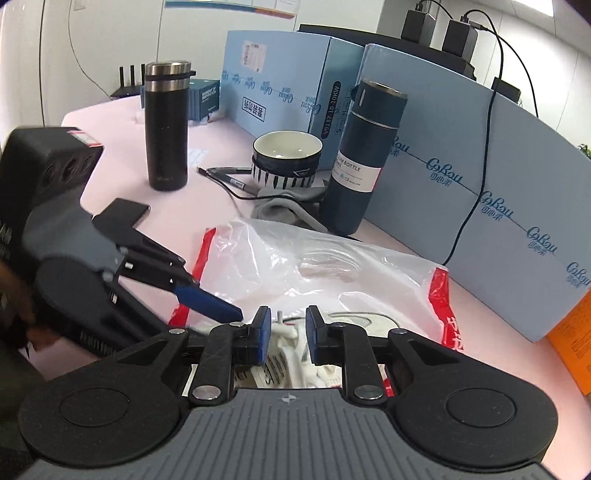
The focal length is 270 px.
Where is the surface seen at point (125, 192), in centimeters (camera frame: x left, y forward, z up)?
(26.8, 39.9, 8.9)

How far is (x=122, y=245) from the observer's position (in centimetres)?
17.7

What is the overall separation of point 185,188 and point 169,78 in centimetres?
18.7

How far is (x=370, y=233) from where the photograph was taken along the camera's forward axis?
0.431 metres

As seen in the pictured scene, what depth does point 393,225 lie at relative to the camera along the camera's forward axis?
0.422 m

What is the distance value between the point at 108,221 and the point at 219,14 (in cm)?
224.5

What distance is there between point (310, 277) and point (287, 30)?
2.521m

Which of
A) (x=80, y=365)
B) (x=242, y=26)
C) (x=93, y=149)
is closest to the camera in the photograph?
(x=93, y=149)

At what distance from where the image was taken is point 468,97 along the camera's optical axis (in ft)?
0.842

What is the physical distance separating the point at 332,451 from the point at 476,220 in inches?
15.17

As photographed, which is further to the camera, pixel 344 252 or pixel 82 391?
pixel 344 252

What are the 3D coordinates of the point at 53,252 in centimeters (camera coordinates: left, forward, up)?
(12.8, 11.1, -0.4)

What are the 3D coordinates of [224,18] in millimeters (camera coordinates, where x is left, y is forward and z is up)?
(486, 1562, 1769)

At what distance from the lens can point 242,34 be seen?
574 mm

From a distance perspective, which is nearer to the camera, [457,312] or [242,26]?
[457,312]

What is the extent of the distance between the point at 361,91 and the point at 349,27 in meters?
2.887

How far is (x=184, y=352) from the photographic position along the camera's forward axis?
0.082 meters

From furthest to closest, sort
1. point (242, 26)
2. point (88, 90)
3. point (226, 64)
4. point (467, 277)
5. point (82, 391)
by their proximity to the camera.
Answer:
1. point (242, 26)
2. point (88, 90)
3. point (226, 64)
4. point (467, 277)
5. point (82, 391)

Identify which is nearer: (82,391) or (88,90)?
(82,391)

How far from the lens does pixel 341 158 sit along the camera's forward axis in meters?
0.349

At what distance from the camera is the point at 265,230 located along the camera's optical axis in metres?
0.328

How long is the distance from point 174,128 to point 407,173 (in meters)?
0.350

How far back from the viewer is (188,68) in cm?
31.7
